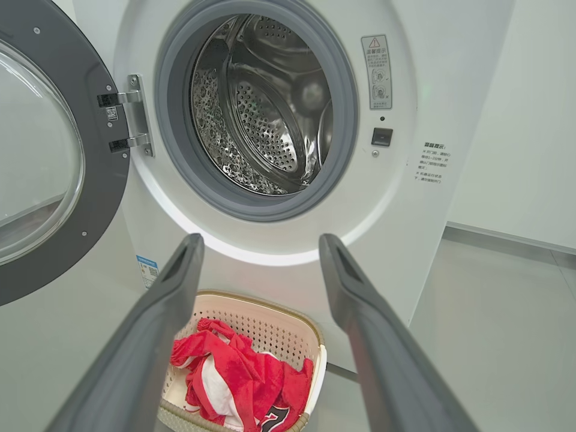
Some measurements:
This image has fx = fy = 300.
Depth estimate for the spot at pixel (53, 269), please.
37.9cm
Depth estimate for the spot at pixel (181, 17), please.
35.1cm
Depth estimate for the spot at pixel (270, 61), please.
64.6cm
Depth estimate for the spot at pixel (212, 345), please.
43.3cm
Depth estimate for the spot at pixel (106, 15), please.
36.6cm
Depth estimate for the spot at pixel (111, 18), please.
36.5cm
In this picture, how far from the camera is the spot at pixel (321, 129)?
68.6cm
Please determine how far apart the spot at pixel (111, 18) and the spot at pixel (270, 61) are.
35.1cm
